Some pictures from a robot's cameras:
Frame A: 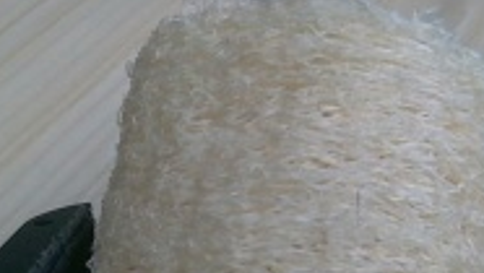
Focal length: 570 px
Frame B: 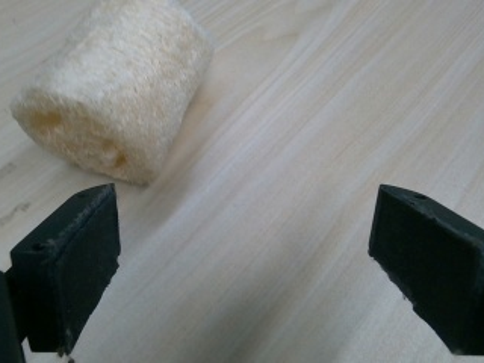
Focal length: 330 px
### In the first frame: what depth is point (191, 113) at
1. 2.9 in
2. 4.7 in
1

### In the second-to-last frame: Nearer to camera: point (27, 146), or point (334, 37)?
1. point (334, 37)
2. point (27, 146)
1

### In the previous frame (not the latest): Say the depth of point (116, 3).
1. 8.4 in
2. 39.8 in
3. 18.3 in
1

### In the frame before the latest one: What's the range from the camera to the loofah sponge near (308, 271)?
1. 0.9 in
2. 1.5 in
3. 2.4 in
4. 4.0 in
3

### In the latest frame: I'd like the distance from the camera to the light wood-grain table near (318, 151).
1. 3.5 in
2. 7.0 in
2

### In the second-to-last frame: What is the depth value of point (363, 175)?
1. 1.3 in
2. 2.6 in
2

